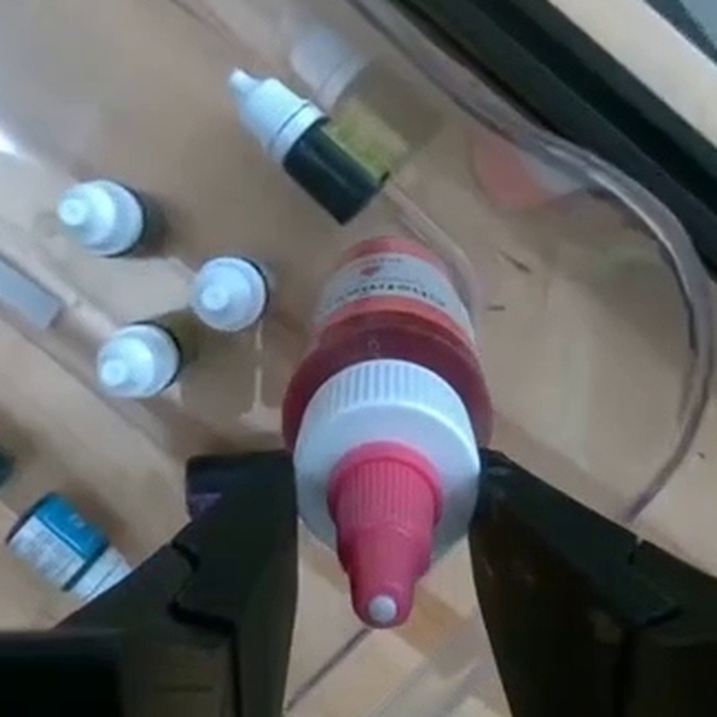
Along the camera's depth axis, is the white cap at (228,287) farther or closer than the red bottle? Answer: farther
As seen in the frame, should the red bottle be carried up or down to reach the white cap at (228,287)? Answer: up
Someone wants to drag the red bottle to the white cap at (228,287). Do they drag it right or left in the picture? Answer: left
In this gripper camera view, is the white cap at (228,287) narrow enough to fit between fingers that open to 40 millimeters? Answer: Yes
